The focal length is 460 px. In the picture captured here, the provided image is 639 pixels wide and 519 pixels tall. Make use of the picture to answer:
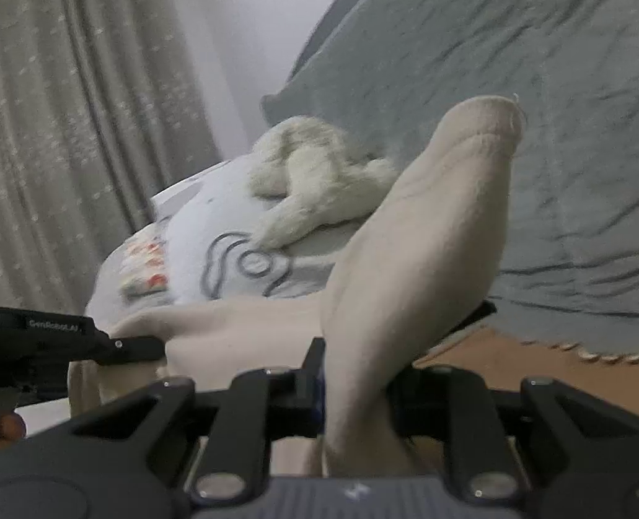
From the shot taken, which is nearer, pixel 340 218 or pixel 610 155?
pixel 610 155

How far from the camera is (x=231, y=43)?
213.4 centimetres

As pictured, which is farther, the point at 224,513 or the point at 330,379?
the point at 330,379

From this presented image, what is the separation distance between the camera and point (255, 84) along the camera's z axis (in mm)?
2045

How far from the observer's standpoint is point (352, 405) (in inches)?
3.74

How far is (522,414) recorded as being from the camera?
0.258ft

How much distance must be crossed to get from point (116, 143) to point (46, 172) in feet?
1.47

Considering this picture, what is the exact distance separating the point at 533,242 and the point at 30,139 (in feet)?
8.58

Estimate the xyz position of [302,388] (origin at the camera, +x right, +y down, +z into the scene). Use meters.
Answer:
(-0.004, 0.028, 0.096)

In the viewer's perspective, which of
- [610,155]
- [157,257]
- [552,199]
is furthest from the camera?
[157,257]

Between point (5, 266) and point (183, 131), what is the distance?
4.284ft

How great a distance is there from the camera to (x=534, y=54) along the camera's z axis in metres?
0.42

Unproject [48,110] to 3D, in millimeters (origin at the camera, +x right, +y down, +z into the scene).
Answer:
(-1552, -817, 2189)

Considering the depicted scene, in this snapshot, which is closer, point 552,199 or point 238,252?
point 552,199

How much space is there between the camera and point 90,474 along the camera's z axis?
55 mm

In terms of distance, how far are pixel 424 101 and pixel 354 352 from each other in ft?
2.10

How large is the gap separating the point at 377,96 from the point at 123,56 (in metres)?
2.13

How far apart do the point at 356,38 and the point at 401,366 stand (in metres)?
0.89

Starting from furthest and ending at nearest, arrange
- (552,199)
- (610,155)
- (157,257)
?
(157,257) → (552,199) → (610,155)

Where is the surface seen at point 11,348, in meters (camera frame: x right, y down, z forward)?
(-0.184, 0.054, 0.226)

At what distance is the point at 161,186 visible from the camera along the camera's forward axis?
2440mm

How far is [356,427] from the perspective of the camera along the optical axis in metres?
0.10

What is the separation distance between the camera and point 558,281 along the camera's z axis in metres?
0.46
